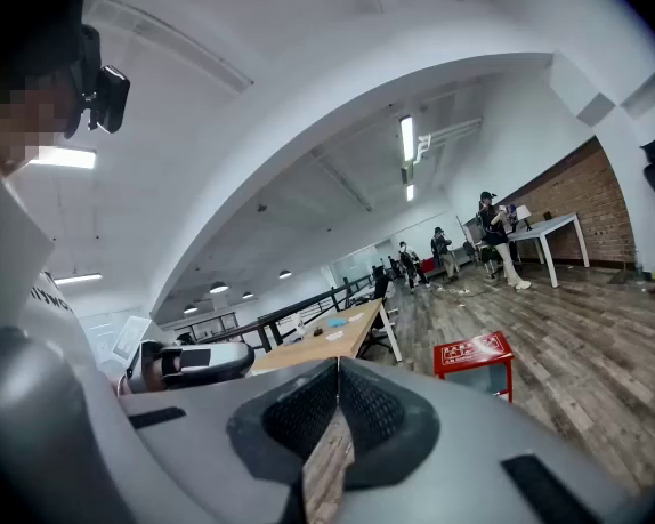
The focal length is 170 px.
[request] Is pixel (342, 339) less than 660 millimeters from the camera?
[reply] no
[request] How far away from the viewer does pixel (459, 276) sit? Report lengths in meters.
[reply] 4.117 meters or so.
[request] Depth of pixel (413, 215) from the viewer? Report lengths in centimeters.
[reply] About 533.7 centimeters.
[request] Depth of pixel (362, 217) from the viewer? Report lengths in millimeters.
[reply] Maybe 5747 millimeters.
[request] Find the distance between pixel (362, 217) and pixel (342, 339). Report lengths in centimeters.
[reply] Roughly 533.5 centimeters in a straight line.
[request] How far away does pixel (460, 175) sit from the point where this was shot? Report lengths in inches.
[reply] About 144.5 inches from the camera.
